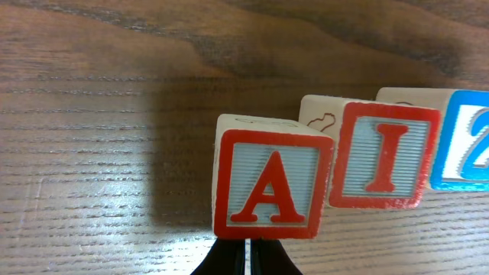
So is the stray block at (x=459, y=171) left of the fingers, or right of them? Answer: Right
